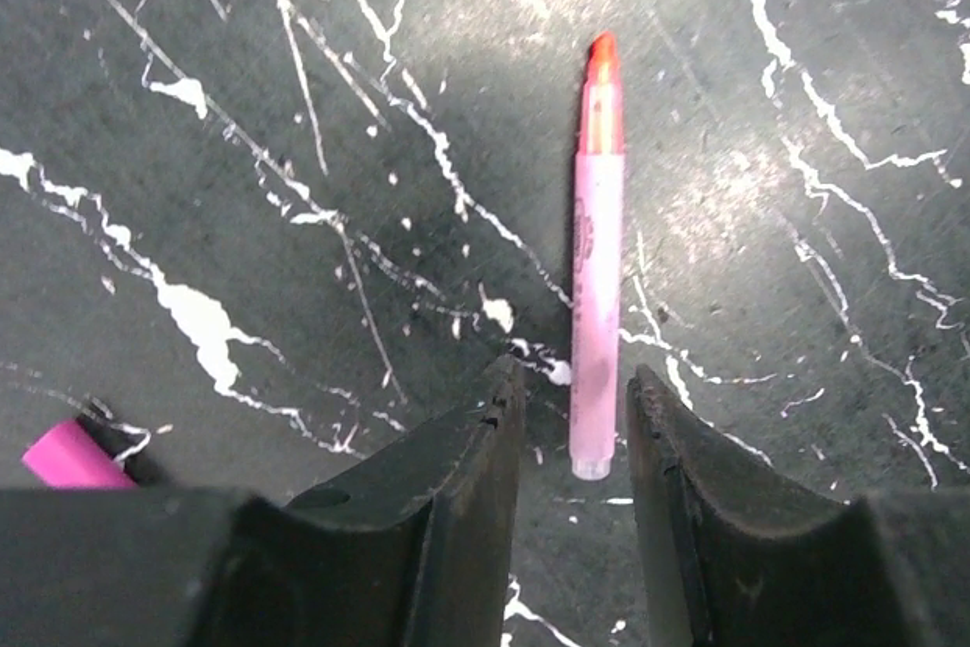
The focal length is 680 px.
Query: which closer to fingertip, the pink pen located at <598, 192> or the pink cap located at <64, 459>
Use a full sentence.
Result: Comparing the pink pen located at <598, 192> with the pink cap located at <64, 459>, the fingertips are nearer to the pink pen.
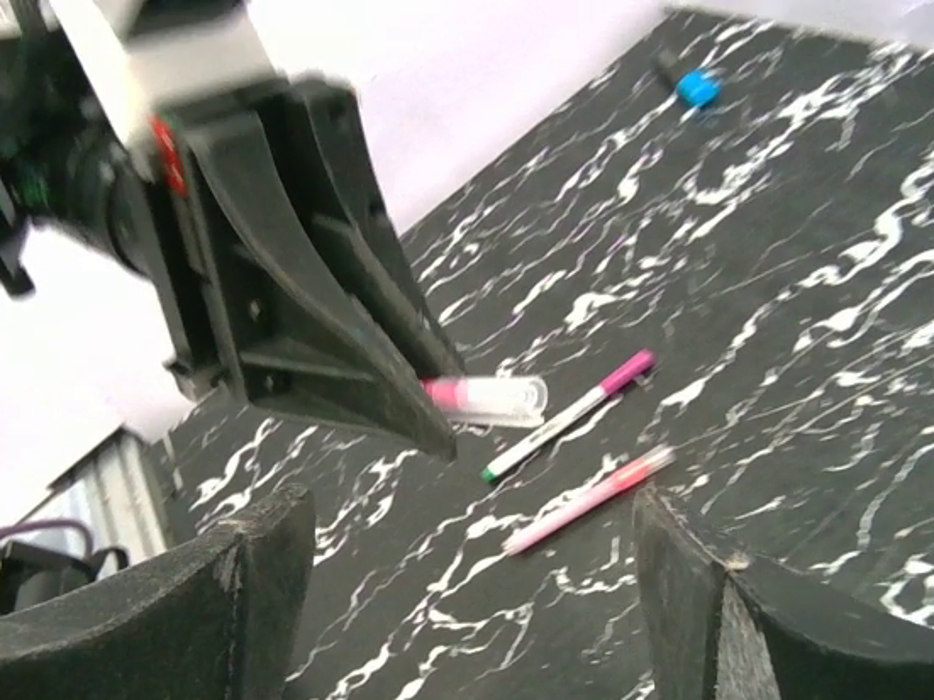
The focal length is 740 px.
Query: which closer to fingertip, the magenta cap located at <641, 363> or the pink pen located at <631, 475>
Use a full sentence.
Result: Comparing the magenta cap located at <641, 363> with the pink pen located at <631, 475>, the fingertips are nearer to the pink pen.
